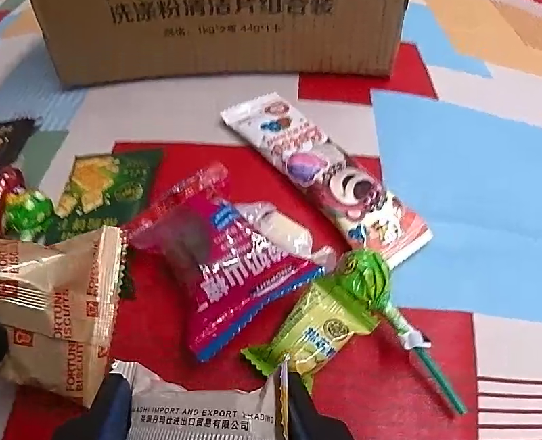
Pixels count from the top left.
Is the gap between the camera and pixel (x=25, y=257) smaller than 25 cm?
yes
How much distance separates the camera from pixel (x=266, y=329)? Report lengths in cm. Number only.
16.3
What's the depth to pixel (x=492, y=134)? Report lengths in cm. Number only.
24.8
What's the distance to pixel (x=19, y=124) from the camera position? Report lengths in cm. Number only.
22.8
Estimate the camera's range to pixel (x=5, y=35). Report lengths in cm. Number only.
36.1
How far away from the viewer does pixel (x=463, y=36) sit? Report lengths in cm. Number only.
33.9
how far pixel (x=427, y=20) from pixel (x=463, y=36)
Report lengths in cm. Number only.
3.8
